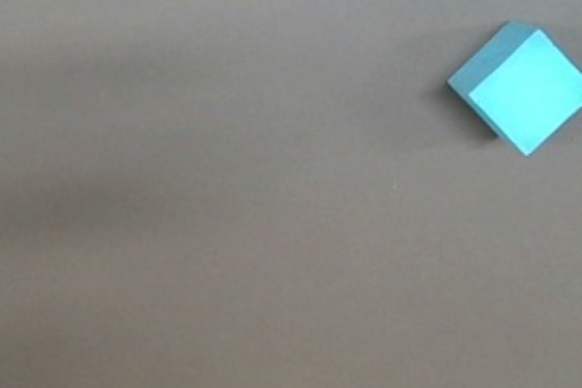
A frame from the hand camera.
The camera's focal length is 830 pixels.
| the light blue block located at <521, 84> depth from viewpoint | 52.8 centimeters |
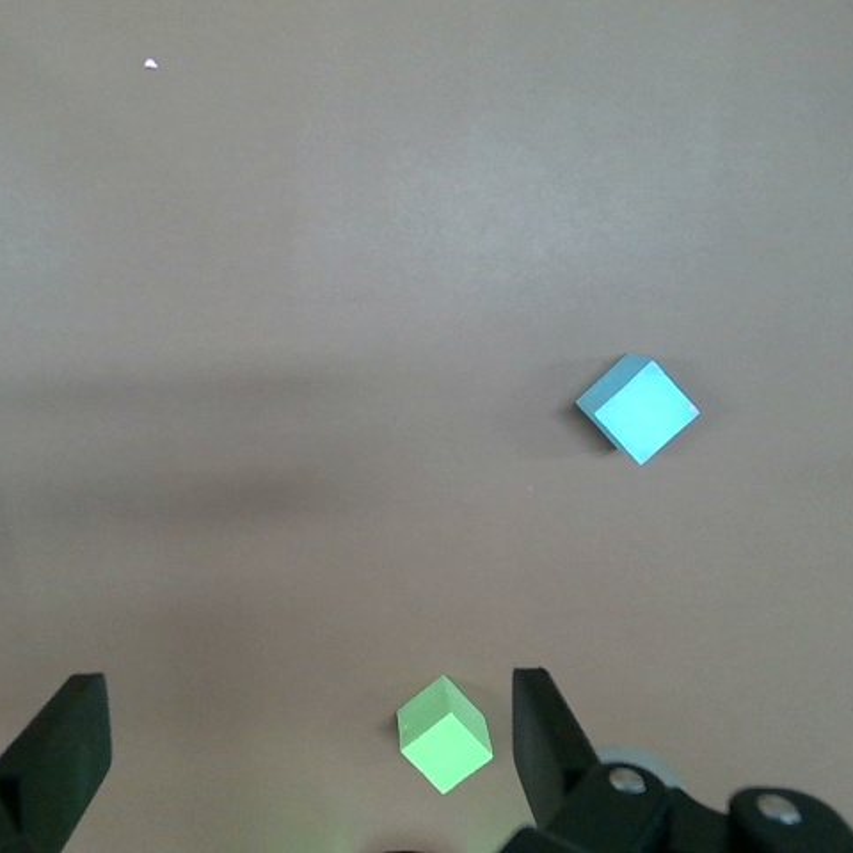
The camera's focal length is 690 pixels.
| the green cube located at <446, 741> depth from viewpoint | 60.2 centimeters |
